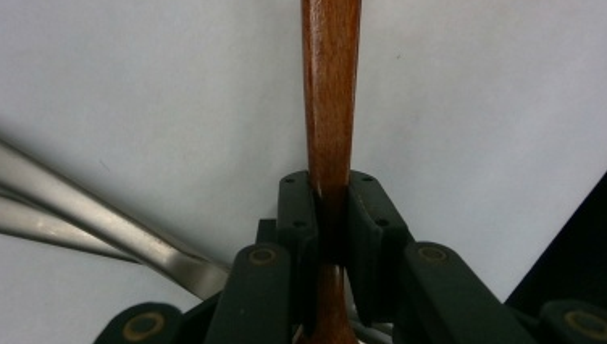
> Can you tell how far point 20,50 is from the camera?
I'd say 10.1 cm.
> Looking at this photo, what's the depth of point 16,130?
10.3 cm.
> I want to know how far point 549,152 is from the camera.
13.7 cm.
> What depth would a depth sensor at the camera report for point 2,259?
Roughly 10.7 cm.
